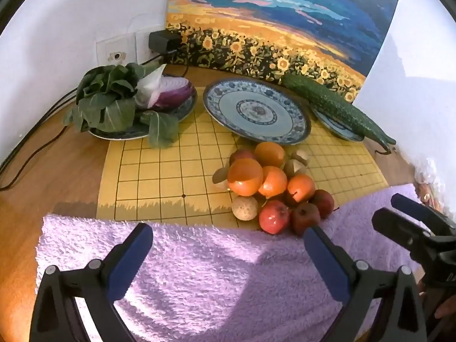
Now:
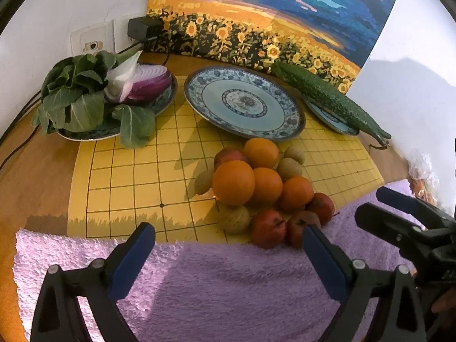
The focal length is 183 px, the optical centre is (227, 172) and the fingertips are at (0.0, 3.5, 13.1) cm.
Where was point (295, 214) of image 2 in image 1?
[298, 205]
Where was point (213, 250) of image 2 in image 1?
[226, 232]
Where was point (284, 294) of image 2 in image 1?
[287, 276]
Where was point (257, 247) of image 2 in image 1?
[265, 233]
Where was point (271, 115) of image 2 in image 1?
[280, 122]
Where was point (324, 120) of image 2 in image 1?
[330, 127]
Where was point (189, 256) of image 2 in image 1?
[205, 237]
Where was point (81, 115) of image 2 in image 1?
[114, 117]
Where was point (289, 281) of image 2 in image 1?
[292, 265]
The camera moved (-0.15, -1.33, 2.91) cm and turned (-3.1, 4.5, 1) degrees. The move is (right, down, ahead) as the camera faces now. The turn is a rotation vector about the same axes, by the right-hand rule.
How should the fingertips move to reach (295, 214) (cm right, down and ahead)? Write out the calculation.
Match in image 1: (298, 205)
Lens distortion: small
With the camera's turn undone = (298, 205) rotated by (3.1, -4.5, -1) degrees = (282, 193)
Parallax in y = 193 - 214 = -21 px
Pixels from centre = 193 - 172 = 21 px
Depth = (focal length * move down - pixels from centre * move ahead) / parallax = (183 * (-1.33) - 21 * 2.91) / (-21) = (-243.39 - 61.11) / (-21) = -304.5 / (-21) = 14.5 cm
Right of the camera ≈ 5.9 cm
Down from the camera ≈ 3.5 cm
Offset = (right, down, depth) - fingertips = (5.9, 3.5, 14.5) - (0.0, 3.5, 13.1) = (5.9, 0.0, 1.4) cm
Between the fingers? no
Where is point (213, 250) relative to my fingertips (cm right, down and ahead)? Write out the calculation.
Match in image 1: (226, 232)
Lens distortion: small
With the camera's turn undone = (226, 232) rotated by (3.1, -4.5, -1) degrees = (213, 222)
Parallax in y = 222 - 250 = -28 px
Pixels from centre = 222 - 172 = 50 px
Depth = (focal length * move down - pixels from centre * move ahead) / parallax = (183 * (-1.33) - 50 * 2.91) / (-28) = (-243.39 - 145.5) / (-28) = -388.89 / (-28) = 13.9 cm
Right of the camera ≈ -1.1 cm
Down from the camera ≈ 6.3 cm
Offset = (right, down, depth) - fingertips = (-1.1, 6.3, 13.9) - (0.0, 3.5, 13.1) = (-1.1, 2.8, 0.8) cm
Between the fingers? no
